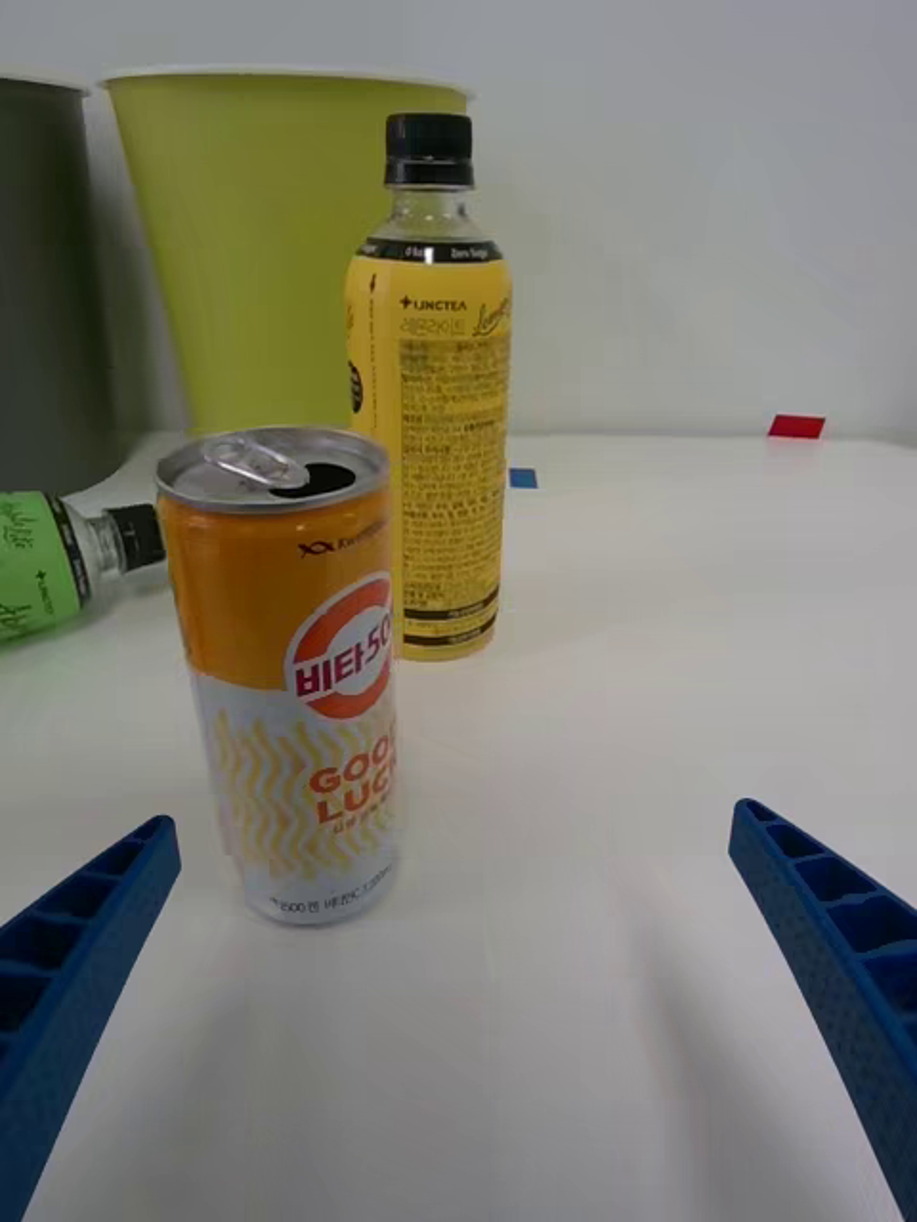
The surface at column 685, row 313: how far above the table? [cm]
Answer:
9.7 cm
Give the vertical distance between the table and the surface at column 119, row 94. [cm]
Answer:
22.0 cm
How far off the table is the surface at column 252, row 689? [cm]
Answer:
9.0 cm
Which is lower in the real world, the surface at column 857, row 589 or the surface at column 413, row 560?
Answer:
The surface at column 857, row 589
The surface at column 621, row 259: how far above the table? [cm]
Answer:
13.4 cm
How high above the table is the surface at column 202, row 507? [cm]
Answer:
13.3 cm
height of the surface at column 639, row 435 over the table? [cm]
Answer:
0.0 cm
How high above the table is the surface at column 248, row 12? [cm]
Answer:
27.3 cm
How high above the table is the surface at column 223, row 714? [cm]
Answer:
7.9 cm
